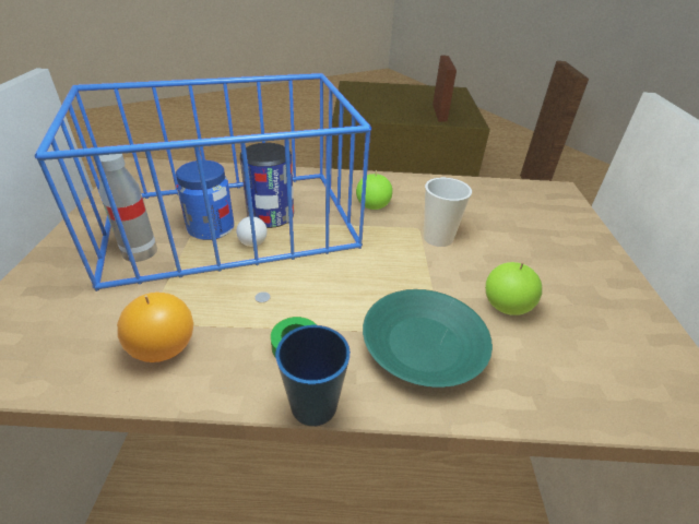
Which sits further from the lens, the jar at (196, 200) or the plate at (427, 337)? the jar
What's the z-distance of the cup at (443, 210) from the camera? That's 59.9 cm.
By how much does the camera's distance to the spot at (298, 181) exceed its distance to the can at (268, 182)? My estimate is 17.2 cm.
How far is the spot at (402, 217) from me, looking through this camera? Roughly 70.6 cm from the viewpoint.
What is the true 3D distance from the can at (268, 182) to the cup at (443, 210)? About 25.0 cm.
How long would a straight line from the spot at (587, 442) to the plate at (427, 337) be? Just about 18.2 cm.
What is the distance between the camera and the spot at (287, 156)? Looks like 51.1 cm.
